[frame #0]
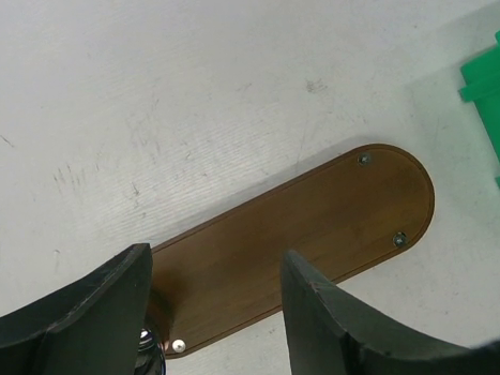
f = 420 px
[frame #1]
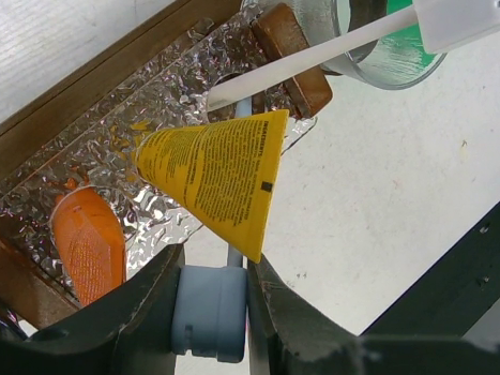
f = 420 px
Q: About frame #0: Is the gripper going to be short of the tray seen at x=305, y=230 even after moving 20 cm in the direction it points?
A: No.
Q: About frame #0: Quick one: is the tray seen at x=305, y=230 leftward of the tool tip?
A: No.
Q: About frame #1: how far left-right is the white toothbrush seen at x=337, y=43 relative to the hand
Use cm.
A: right by 5.0
